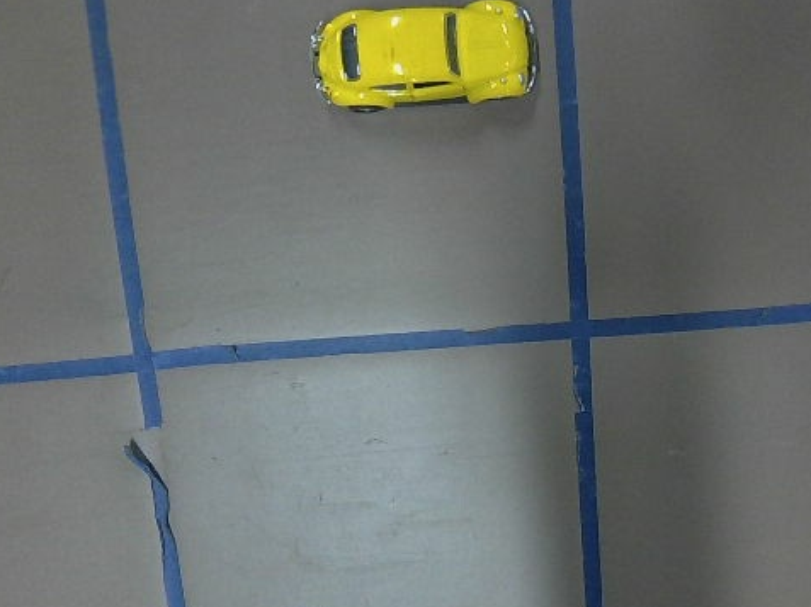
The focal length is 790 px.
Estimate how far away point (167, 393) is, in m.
0.440
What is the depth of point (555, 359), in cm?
43.9
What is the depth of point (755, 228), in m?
0.428
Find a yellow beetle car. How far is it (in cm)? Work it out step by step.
Pixel: (378, 58)
Edge pixels: (312, 65), (535, 46)
Span in pixels = √((535 − 312)² + (65 − 46)²) = 224 px
Physical span ≈ 11.5 cm
Depth = focal length × physical span ÷ span in pixels = 790 × 11.5 ÷ 224 = 40.6 cm
